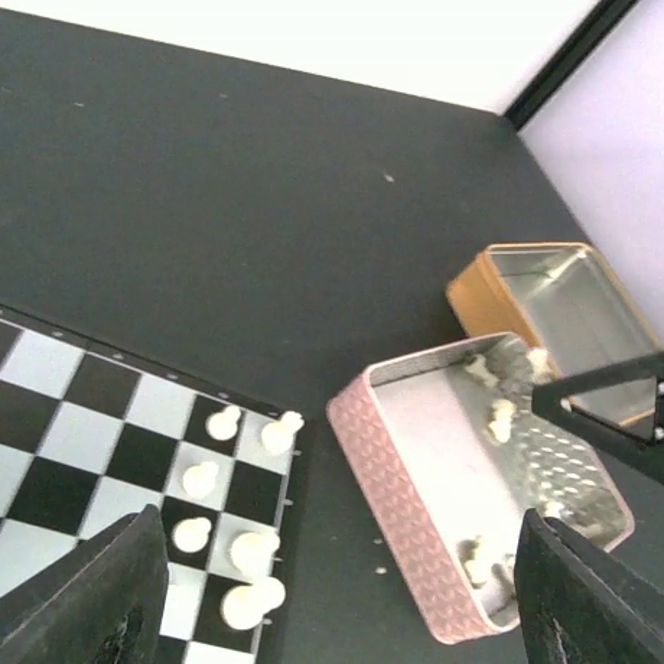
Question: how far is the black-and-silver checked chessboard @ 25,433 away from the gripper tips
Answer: 23.3 centimetres in a straight line.

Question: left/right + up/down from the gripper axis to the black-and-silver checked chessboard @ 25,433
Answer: Move the gripper 15.5 centimetres left and 8.3 centimetres down.

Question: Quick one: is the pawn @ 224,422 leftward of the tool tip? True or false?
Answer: true

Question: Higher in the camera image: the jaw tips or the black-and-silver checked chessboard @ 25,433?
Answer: The black-and-silver checked chessboard @ 25,433 is higher in the camera image.

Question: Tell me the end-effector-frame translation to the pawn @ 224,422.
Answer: In the gripper's own frame, the offset from the fingertips to the pawn @ 224,422 is 6.8 centimetres left, 10.1 centimetres down and 19.4 centimetres forward.

